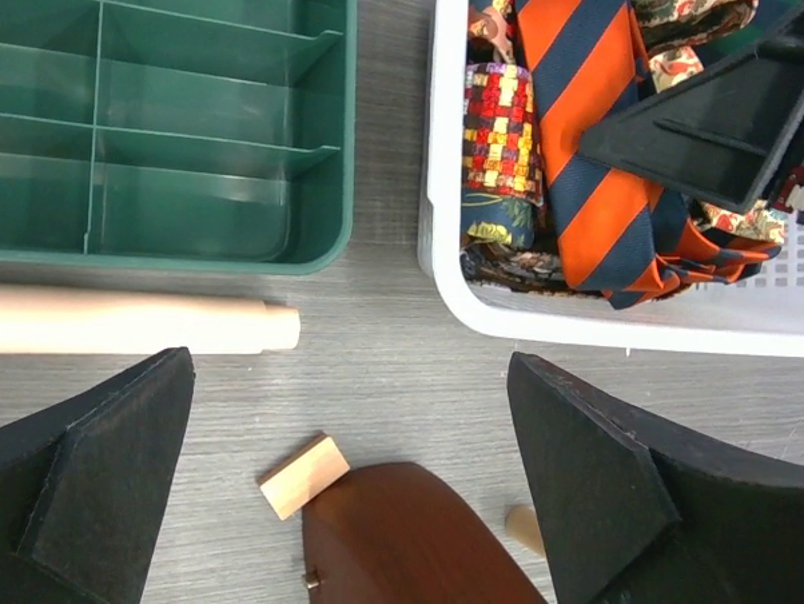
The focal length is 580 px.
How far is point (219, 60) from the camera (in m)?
0.324
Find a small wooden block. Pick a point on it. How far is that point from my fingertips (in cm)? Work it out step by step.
Where the fingertips would meet: pixel (345, 356), depth ~ 14.9 cm
Small wooden block: pixel (313, 469), depth ~ 34.0 cm
Ahead = object depth - fingertip depth = 34.0 - 14.9 = 19.1 cm
Right of the fingertips ~ -2.3 cm
Down from the fingertips ~ 9.1 cm
Total distance = sqrt(ahead**2 + right**2 + down**2) = sqrt(19.1**2 + (-2.3)**2 + 9.1**2) = 21.3 cm
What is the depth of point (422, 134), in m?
0.391
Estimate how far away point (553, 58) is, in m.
0.282
